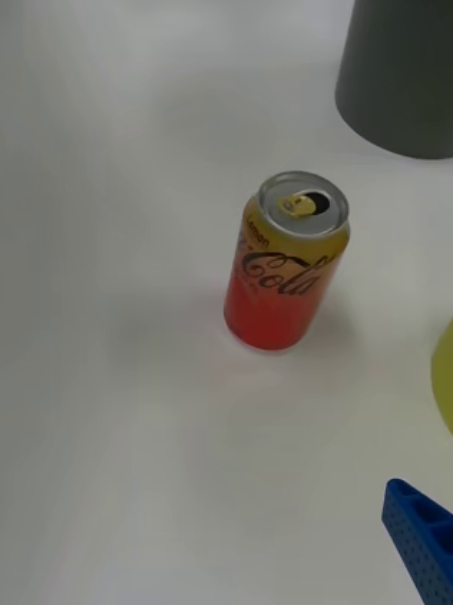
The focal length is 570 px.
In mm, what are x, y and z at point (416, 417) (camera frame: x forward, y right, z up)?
(405, 134, -82)

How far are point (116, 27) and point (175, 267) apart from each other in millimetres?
350

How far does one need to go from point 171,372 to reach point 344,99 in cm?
36.1

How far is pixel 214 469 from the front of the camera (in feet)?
1.190

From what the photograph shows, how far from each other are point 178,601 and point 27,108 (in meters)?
0.456

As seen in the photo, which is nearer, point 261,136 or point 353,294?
point 353,294

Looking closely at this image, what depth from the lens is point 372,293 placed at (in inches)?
18.44

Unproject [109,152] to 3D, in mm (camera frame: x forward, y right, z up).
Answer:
(523, -108, 138)

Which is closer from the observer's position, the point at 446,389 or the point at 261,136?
the point at 446,389

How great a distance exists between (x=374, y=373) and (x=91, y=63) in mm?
432

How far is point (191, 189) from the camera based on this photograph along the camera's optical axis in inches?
20.14

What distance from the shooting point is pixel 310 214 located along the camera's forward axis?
0.334 metres

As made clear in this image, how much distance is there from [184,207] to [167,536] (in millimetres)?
279

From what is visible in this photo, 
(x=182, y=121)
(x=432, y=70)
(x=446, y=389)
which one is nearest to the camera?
(x=446, y=389)

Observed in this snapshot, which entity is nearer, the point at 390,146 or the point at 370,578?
the point at 370,578

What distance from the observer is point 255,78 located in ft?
2.065

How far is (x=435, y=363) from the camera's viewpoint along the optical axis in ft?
1.398

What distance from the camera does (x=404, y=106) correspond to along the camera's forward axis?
0.540 metres

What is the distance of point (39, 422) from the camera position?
35.9 cm

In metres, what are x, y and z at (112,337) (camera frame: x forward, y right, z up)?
(0.407, -0.083, -0.026)

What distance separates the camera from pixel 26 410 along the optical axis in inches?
14.23

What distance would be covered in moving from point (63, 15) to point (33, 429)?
19.88 inches

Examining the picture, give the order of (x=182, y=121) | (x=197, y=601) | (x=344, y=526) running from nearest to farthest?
1. (x=197, y=601)
2. (x=344, y=526)
3. (x=182, y=121)
